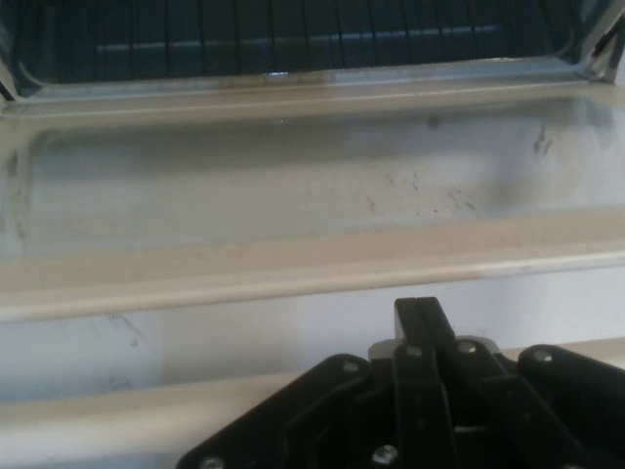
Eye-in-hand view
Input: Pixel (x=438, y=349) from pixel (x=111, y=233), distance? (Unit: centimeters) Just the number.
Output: 31.1
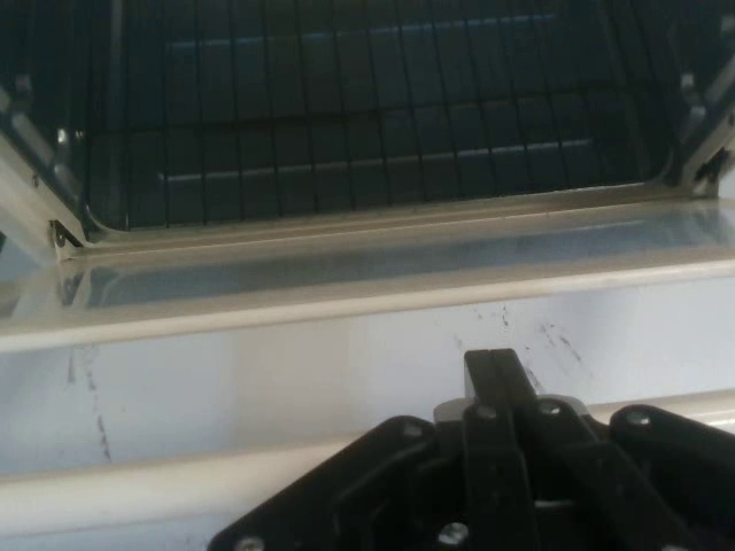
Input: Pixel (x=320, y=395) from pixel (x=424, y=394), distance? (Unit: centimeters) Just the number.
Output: 6.6
